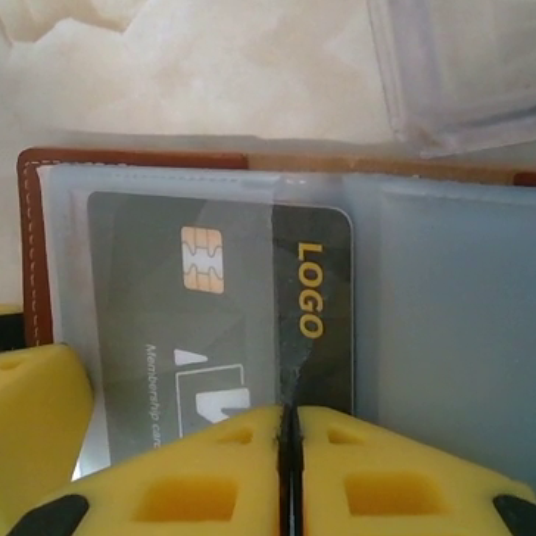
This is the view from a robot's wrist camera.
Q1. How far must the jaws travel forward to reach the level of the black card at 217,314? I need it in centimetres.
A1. 1.5

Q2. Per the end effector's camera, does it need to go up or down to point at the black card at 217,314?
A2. up

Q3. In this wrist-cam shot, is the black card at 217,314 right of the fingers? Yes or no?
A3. no

